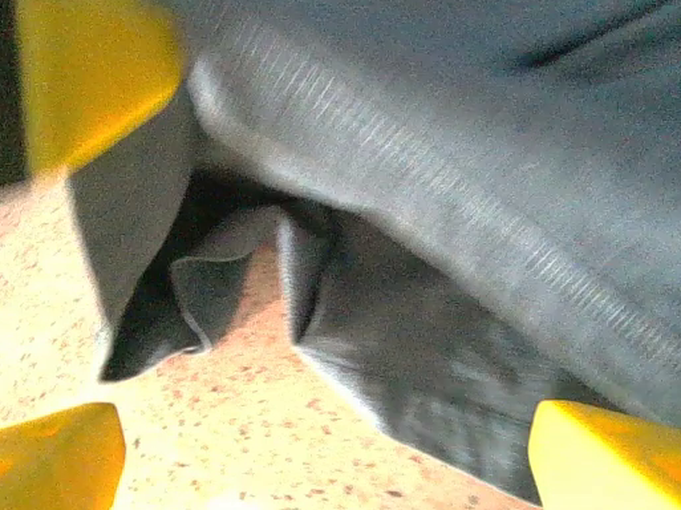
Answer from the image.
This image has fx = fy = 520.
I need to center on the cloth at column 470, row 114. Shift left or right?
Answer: right
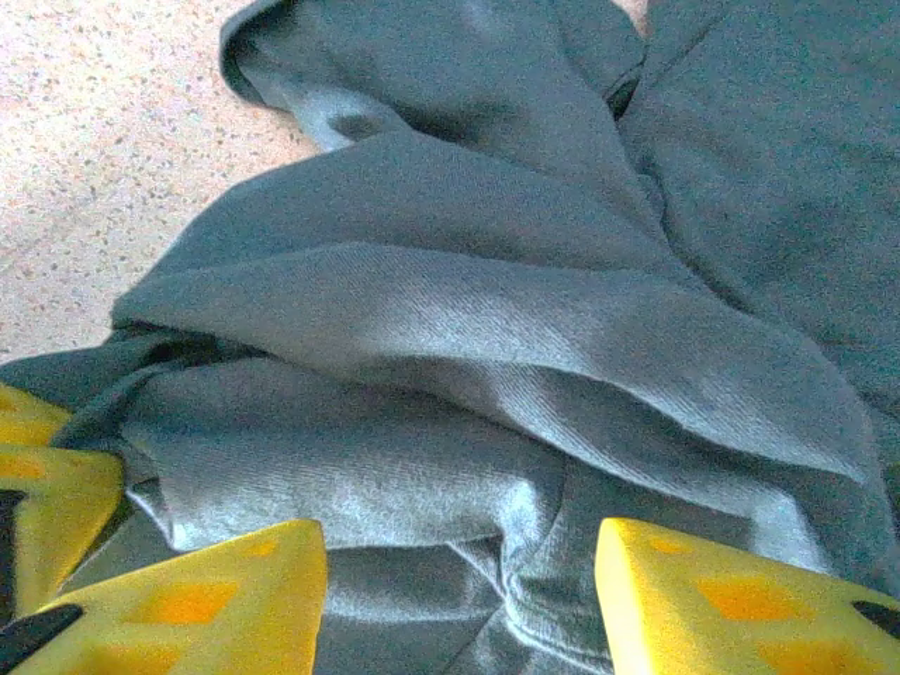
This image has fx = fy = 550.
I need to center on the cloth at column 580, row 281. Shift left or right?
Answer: right
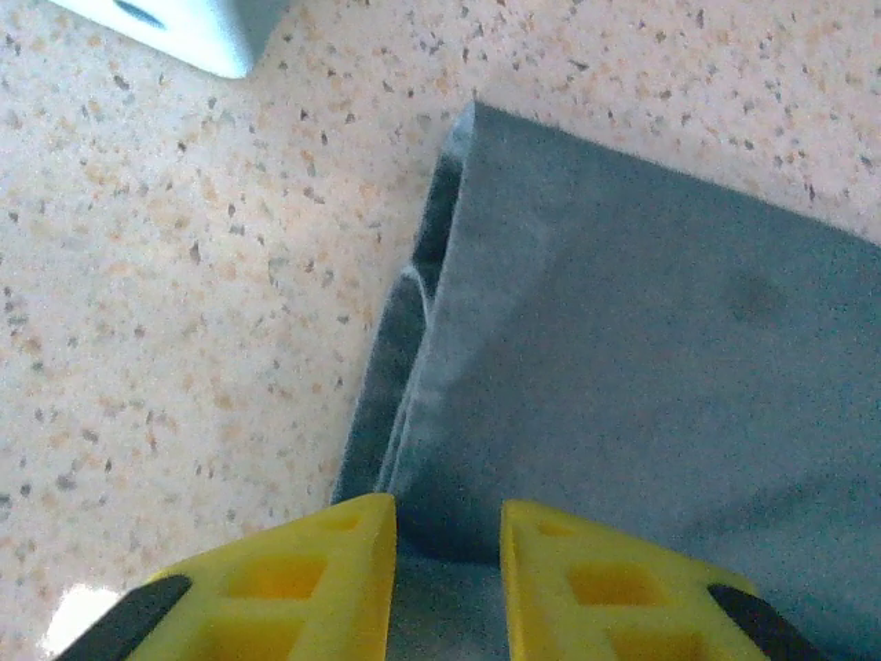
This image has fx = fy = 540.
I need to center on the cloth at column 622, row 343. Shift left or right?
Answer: right
